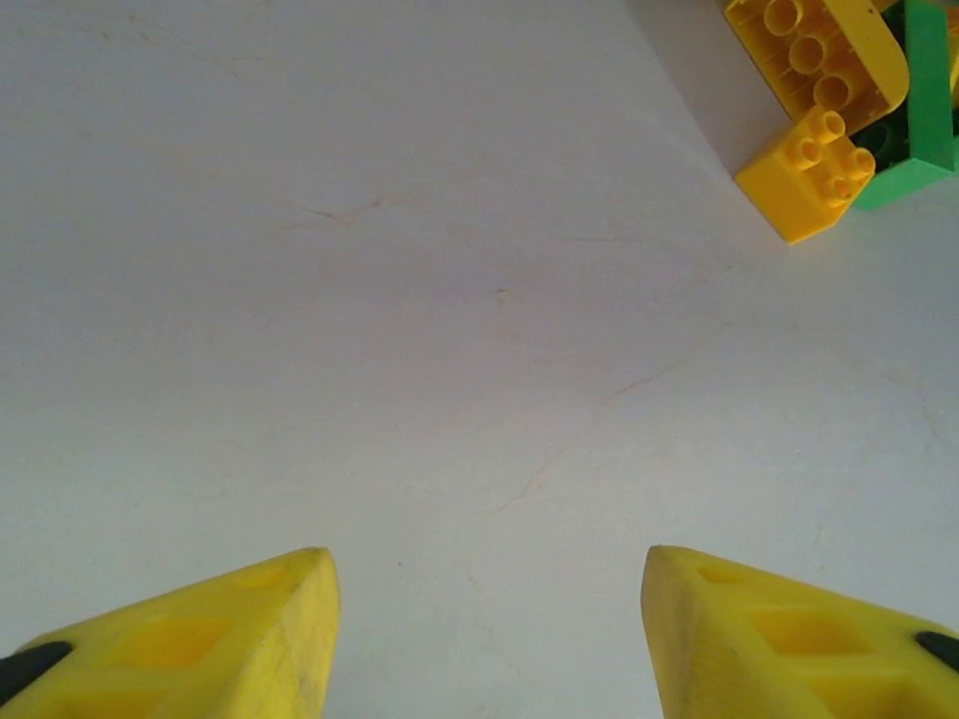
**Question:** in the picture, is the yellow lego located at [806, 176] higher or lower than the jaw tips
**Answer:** In the picture, the yellow lego located at [806, 176] appears higher than the jaw tips.

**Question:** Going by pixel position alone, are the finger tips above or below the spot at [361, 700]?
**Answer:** In the image, the finger tips are above the spot at [361, 700].

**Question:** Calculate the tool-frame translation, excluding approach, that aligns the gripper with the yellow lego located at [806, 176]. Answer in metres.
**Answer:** It's 0.103 metres right and 0.043 metres up in the gripper's frame.

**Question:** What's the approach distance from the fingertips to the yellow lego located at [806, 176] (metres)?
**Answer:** 0.127 metres from the fingertips.

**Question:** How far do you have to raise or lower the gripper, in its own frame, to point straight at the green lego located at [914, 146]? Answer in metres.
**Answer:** In the end effector's frame, the vertical correction needed to align with the green lego located at [914, 146] is 0.052 metres up.

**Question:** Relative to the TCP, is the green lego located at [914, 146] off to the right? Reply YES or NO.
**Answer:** YES

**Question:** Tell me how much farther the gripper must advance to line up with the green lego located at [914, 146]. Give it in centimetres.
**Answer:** 13.3 centimetres from the fingertips.

